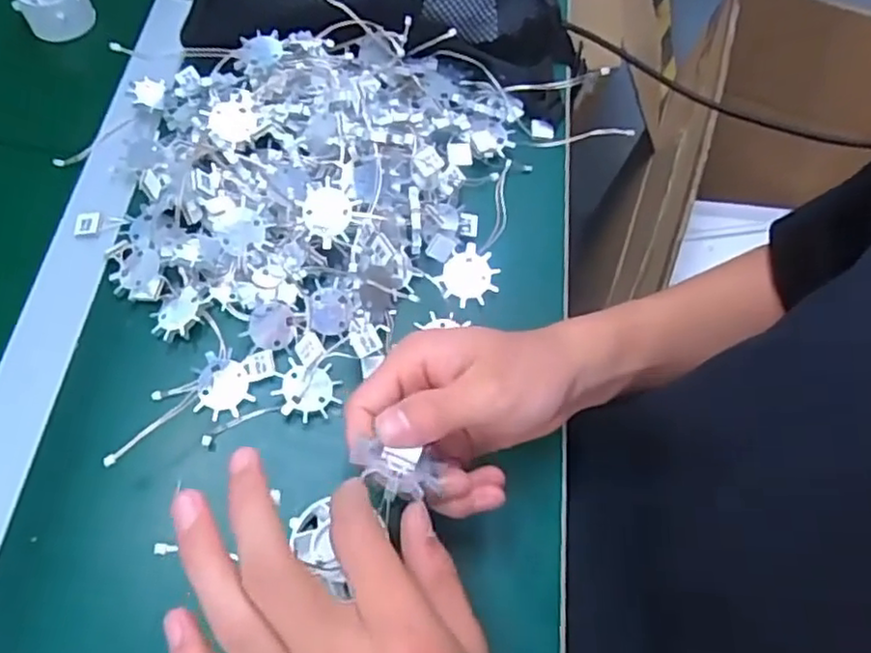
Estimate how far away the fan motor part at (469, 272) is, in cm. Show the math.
Endpoints: (442, 295), (489, 255)
Actual span ~ 4.0 cm
Apparent span = sqrt((489 - 442)**2 + (295 - 255)**2) = 62 px
Focal length ~ 660 px
Distance from the camera = focal length * actual span / apparent span = 660 * 4.0 / 62 = 42.6 cm
